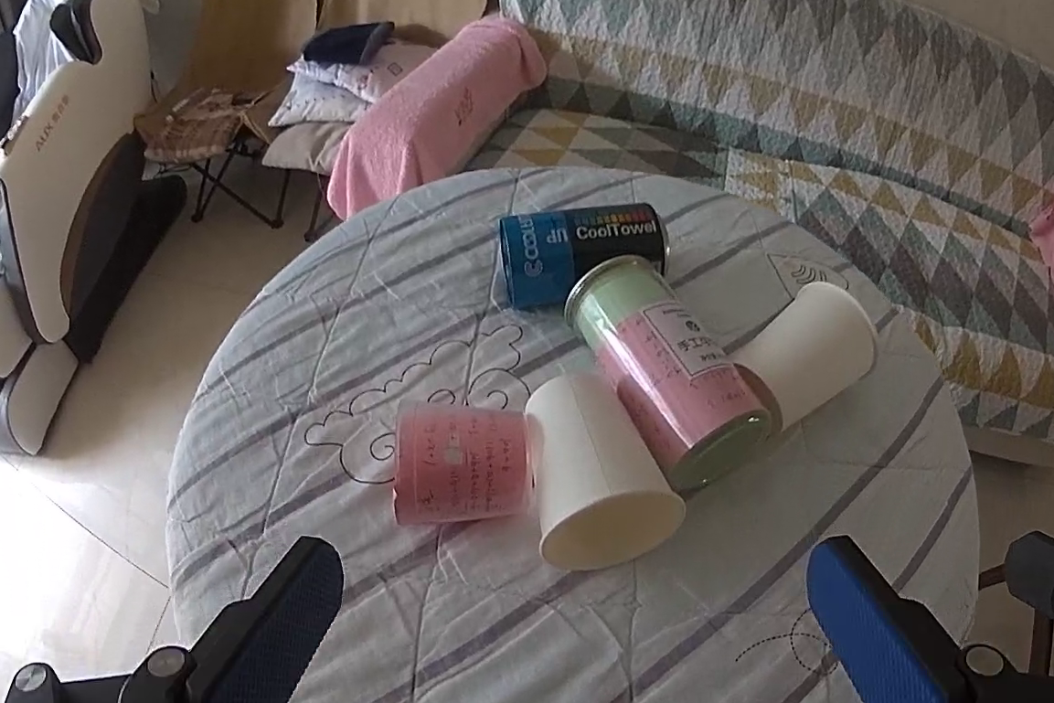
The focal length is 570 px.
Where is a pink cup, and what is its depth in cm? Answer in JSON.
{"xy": [462, 466], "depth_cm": 27.1}
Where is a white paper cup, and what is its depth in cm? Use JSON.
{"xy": [602, 481], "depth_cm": 25.1}
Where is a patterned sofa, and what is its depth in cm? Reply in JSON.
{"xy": [813, 79], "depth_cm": 108.7}
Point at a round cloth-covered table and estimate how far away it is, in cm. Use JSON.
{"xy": [491, 691], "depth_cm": 25.1}
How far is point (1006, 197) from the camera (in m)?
1.072
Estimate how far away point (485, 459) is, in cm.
27.4
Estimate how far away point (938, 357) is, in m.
0.879
